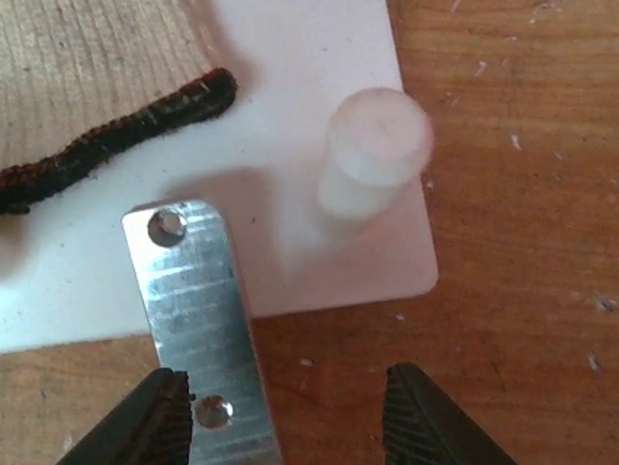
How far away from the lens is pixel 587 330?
0.143m

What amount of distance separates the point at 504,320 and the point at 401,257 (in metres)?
0.034

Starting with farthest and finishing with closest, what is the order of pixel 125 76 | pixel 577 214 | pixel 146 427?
1. pixel 577 214
2. pixel 125 76
3. pixel 146 427

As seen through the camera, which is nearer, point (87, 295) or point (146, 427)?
point (146, 427)

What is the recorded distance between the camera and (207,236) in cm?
11.4

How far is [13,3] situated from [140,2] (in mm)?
29

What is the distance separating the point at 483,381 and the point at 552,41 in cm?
9.3

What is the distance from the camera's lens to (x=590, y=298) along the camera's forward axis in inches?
5.67

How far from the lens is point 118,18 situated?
12.5cm

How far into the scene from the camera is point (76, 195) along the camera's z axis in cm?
12.7

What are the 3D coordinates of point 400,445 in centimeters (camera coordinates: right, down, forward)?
(1.4, 3.2, 8.8)

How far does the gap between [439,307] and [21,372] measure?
0.103m

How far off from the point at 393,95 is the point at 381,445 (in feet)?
0.308

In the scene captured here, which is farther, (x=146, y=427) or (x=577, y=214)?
(x=577, y=214)

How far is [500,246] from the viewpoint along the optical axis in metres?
0.145

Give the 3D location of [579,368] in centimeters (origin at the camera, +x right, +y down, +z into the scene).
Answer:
(6.5, 3.3, 14.1)

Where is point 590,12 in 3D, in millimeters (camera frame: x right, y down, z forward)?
(78, -61, 156)

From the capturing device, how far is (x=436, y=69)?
0.152 metres

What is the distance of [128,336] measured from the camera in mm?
138

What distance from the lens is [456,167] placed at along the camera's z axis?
0.484 feet

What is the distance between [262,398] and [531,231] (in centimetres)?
8.0

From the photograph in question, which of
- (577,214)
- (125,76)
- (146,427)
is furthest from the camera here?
(577,214)
